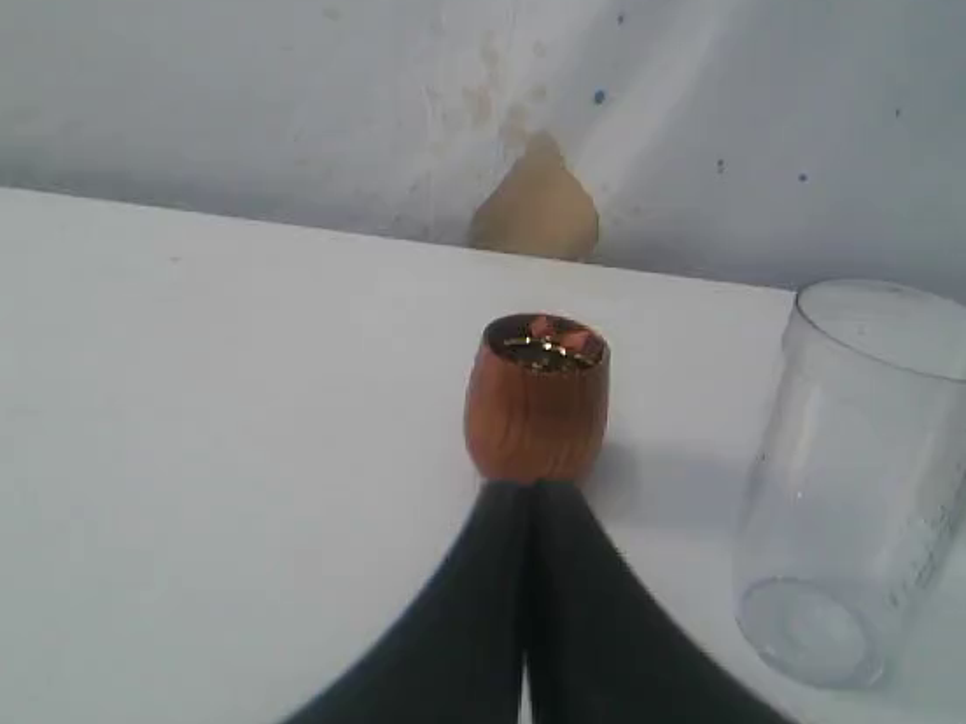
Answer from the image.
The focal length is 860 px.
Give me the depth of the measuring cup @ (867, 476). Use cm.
30.6
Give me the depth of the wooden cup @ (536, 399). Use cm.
40.5
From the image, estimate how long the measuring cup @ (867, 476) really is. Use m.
0.169
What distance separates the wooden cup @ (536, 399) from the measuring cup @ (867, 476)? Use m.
0.152
